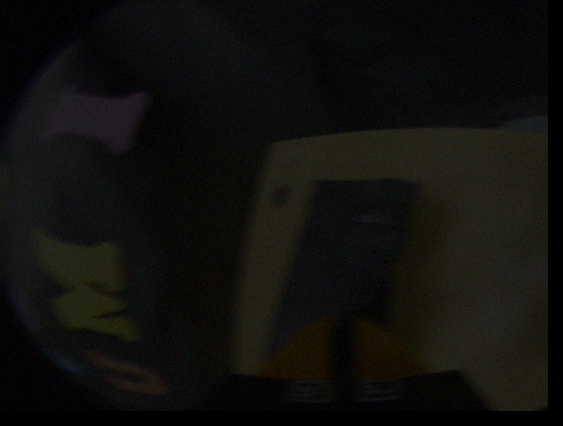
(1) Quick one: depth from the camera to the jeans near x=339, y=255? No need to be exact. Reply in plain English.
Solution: Roughly 33cm from the viewpoint.
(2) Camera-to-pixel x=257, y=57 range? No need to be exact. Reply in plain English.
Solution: Maybe 51cm.
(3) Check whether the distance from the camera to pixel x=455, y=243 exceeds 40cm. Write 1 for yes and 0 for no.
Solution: 0
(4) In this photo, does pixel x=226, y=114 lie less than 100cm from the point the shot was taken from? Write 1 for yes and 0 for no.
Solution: 1
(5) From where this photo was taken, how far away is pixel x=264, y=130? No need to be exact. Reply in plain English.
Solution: Looks like 63cm.
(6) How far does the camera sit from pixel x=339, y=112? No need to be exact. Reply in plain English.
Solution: Roughly 65cm.
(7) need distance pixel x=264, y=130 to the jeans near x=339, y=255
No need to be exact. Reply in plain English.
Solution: I'd say 46cm.
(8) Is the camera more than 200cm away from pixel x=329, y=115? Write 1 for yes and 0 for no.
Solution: 0
